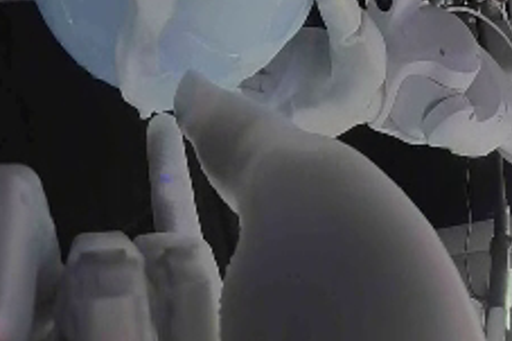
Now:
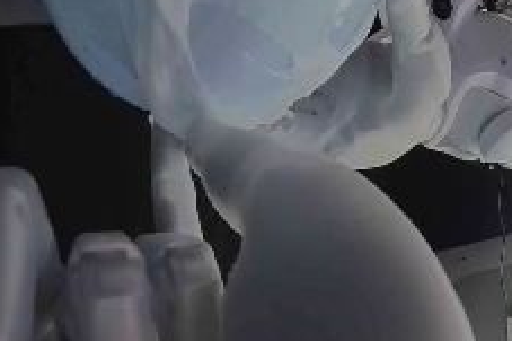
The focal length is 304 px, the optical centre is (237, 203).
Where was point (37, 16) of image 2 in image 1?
out of view
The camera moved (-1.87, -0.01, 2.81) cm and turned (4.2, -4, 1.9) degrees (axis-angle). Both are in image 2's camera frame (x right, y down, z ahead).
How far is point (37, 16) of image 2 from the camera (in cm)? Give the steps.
In image 1: out of view, so can't triangulate
Depth by eye ≈ 25.0 cm
